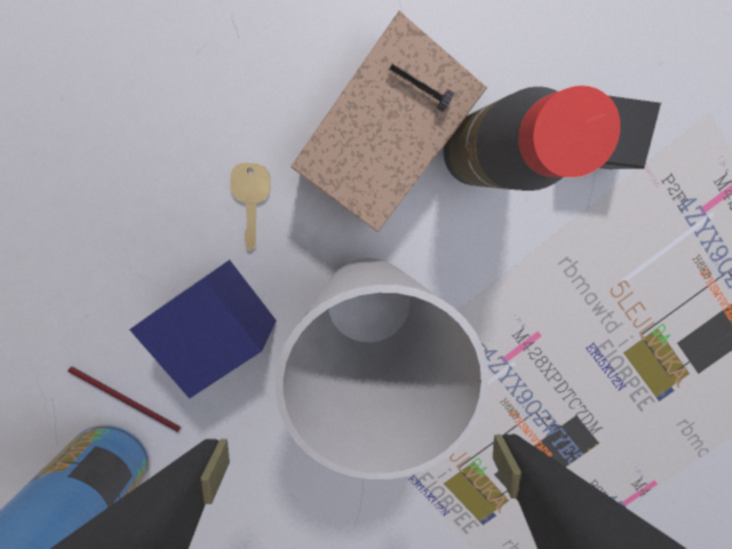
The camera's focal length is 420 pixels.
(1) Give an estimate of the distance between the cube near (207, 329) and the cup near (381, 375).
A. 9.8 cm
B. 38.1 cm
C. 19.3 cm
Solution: A
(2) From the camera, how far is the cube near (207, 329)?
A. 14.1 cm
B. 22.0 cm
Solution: B
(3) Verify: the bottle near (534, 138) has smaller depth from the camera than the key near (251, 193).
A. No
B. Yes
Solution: B
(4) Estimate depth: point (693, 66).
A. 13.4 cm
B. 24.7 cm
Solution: B
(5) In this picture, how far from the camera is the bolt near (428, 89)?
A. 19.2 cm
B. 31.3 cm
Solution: A
